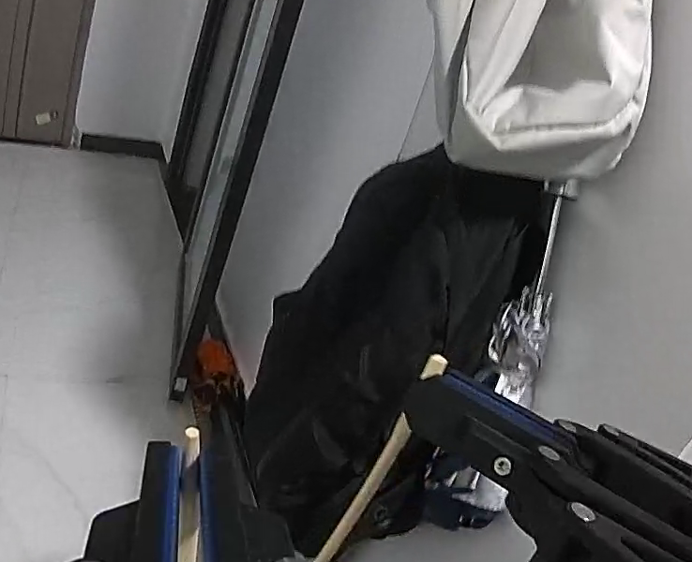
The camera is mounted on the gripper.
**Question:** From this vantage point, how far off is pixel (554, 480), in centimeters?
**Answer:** around 13.0 cm

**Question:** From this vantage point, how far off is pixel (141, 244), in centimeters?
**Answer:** around 166.7 cm

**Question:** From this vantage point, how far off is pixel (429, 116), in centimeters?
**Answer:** around 71.9 cm

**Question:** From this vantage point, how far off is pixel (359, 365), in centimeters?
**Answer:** around 49.1 cm

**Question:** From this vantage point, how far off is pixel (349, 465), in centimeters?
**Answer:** around 53.2 cm

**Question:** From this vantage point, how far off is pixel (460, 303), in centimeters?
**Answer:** around 46.9 cm

